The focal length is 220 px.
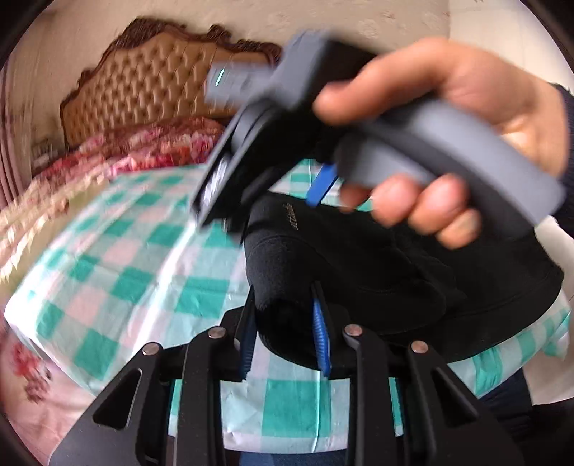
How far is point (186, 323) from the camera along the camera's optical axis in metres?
0.21

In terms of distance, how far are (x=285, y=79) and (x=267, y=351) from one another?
0.21 metres

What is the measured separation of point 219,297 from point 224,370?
0.18m

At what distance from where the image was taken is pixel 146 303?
22.3 cm

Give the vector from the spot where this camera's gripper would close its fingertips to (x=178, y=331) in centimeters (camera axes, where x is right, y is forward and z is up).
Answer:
(-11.5, 6.8, -6.7)

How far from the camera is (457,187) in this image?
0.07 m

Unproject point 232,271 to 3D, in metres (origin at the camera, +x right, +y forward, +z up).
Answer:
(-0.069, 0.272, -0.046)

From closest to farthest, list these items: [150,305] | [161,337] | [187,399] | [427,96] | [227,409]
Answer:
1. [187,399]
2. [427,96]
3. [227,409]
4. [161,337]
5. [150,305]

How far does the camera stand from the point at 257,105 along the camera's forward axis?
0.10 meters

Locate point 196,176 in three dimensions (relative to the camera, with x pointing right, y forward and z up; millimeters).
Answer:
(-239, 538, 158)

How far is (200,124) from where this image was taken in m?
1.10

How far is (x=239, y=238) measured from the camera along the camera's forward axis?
0.19m

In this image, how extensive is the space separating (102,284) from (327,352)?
1.061 feet

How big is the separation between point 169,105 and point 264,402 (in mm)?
1710

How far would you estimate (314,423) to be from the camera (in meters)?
0.13

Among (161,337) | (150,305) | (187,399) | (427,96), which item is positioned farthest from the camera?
(150,305)

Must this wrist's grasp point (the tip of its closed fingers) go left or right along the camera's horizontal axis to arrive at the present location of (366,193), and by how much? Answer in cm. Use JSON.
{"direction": "right", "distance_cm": 4.5}

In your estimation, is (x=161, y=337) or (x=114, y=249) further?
(x=114, y=249)

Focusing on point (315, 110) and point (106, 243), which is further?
point (106, 243)

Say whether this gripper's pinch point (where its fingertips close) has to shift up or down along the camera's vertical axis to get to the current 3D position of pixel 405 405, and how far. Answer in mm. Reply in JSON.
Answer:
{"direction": "down", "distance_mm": 24}

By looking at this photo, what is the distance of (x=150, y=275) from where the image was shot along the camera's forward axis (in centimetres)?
26.0

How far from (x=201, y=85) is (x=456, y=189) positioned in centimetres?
159.7

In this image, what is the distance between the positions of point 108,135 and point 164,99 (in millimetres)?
478

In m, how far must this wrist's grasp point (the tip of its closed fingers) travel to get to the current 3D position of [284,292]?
0.01

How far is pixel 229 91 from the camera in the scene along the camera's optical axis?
12.0cm

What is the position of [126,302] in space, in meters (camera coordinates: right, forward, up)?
(-0.204, 0.218, -0.085)
